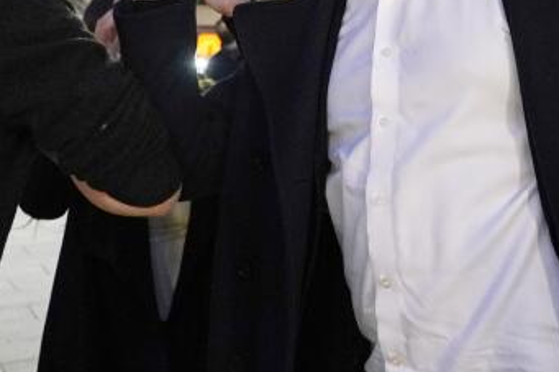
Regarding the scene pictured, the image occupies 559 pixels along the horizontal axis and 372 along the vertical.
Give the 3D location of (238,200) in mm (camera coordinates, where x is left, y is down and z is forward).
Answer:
(84, 28, 1778)

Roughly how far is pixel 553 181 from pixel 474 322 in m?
0.28

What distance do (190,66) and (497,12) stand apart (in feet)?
2.07

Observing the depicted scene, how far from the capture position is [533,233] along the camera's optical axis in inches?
59.4

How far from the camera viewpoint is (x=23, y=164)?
1693mm

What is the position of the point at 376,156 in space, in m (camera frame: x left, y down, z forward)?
(-0.17, -0.05, 1.58)

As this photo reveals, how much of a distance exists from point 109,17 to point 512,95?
1452mm

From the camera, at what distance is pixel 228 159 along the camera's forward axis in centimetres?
183

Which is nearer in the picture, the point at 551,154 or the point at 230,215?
the point at 551,154

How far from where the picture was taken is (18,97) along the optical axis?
1589 mm

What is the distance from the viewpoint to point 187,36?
1830 mm

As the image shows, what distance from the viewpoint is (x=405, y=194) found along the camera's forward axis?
1553 millimetres

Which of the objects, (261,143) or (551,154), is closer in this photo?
(551,154)

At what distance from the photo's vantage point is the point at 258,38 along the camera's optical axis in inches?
70.7

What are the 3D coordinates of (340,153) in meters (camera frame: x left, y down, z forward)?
(-0.12, -0.06, 1.71)

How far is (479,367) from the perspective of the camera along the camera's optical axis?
59.9 inches

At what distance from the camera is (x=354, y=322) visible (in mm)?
1821

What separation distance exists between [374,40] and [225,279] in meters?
0.55

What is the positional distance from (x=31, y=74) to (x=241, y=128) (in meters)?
0.45

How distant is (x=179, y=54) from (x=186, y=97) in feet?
0.30

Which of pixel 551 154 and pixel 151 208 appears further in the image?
pixel 151 208
